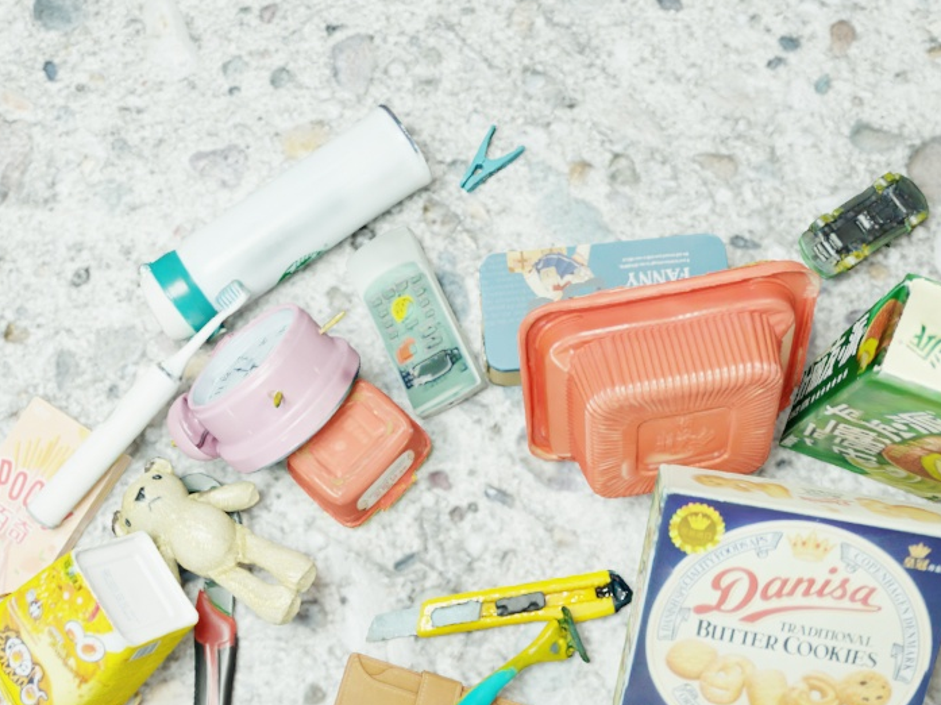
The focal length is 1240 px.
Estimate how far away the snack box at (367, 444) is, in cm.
85.9
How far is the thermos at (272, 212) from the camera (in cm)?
90.2
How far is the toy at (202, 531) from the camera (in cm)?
85.0
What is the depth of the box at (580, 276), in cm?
86.3
